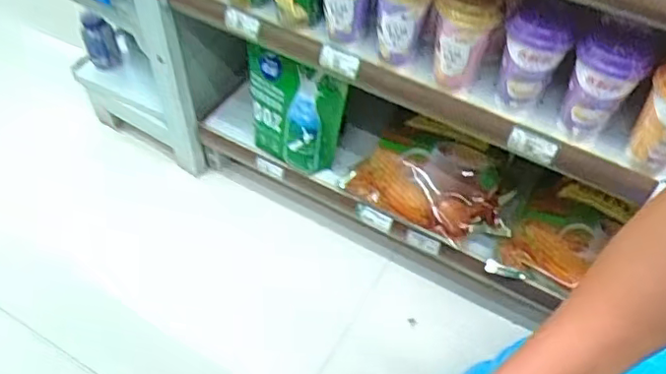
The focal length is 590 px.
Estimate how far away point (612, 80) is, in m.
0.689
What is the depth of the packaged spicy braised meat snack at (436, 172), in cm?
106.6
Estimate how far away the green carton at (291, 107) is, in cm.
105.5
